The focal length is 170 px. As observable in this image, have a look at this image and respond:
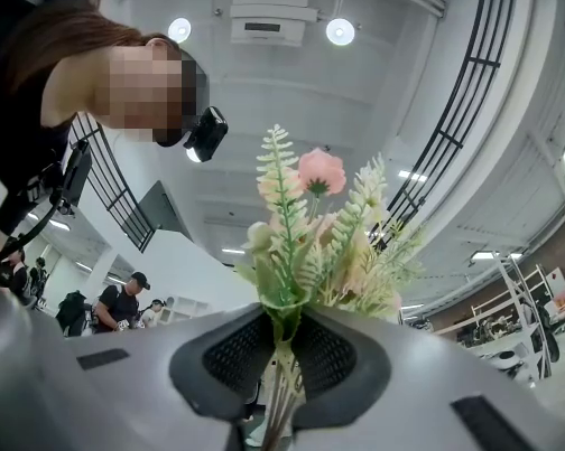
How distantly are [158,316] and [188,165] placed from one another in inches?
188.44

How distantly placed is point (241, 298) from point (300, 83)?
203.87 inches

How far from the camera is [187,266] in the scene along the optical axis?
3.73 metres

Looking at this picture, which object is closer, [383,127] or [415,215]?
[415,215]

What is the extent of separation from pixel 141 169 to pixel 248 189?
3.49 meters

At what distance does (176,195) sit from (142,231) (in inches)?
65.88

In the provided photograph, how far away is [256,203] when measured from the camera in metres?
6.52

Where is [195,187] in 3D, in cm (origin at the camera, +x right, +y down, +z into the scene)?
(-335.9, -145.0, 605.3)

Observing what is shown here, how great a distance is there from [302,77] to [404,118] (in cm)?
253.5

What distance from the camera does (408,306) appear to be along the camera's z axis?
4.38 m

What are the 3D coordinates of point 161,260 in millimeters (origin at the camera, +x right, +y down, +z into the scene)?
(-3030, 893, 3744)

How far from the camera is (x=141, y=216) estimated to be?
3.85 m

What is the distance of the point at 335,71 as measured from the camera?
3.00 m

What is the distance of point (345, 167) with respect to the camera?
5.06m

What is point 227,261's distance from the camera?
8843 millimetres

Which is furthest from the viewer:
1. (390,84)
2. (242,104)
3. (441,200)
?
(242,104)

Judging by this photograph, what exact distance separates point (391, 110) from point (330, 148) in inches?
78.13

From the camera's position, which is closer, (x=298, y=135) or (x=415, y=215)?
(x=415, y=215)

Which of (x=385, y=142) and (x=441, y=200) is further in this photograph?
(x=385, y=142)

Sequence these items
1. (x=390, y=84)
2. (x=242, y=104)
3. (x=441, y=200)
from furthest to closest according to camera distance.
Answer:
(x=242, y=104) > (x=390, y=84) > (x=441, y=200)

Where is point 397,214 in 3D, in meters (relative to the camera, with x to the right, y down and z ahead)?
(2.463, -0.224, 3.211)

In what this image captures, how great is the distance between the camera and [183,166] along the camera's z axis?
509.6cm

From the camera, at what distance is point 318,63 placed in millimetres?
2915
